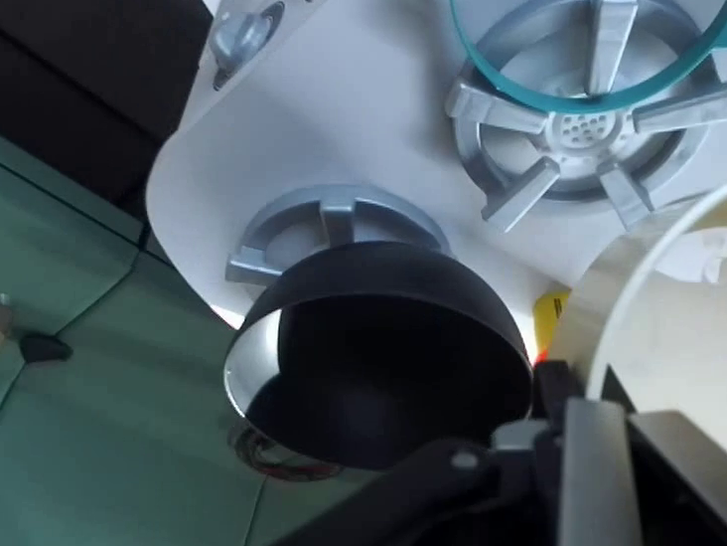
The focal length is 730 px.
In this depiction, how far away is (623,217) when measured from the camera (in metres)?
0.393

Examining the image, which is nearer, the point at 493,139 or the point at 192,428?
the point at 493,139

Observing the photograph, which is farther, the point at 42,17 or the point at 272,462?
the point at 272,462

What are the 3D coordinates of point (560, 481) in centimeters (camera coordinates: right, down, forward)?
(2.9, 3.0, 10.2)

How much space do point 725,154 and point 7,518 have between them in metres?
1.865

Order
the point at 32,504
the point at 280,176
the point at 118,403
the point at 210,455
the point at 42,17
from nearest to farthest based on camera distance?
1. the point at 280,176
2. the point at 42,17
3. the point at 32,504
4. the point at 118,403
5. the point at 210,455

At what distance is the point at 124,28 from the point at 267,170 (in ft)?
4.759

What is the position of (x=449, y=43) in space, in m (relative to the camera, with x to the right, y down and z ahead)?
(0.041, -0.108, 0.346)

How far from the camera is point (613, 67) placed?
1.064ft

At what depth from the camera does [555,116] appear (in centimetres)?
35.4

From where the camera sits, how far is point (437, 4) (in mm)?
333

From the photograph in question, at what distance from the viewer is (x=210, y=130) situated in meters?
0.393

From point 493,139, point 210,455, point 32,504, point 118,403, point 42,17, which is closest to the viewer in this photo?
point 493,139

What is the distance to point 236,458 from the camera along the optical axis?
2.226 m

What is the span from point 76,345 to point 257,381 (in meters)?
1.554

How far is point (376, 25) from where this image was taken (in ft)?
1.123

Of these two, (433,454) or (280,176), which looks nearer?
(433,454)

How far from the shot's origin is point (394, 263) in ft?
1.203

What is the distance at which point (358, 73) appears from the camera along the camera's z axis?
0.361 meters

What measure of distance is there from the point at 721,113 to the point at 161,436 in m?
2.017

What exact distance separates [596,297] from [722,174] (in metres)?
0.279

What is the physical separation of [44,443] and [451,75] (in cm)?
182.2

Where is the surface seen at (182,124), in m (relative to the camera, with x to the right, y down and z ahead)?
(-0.095, -0.078, 0.407)
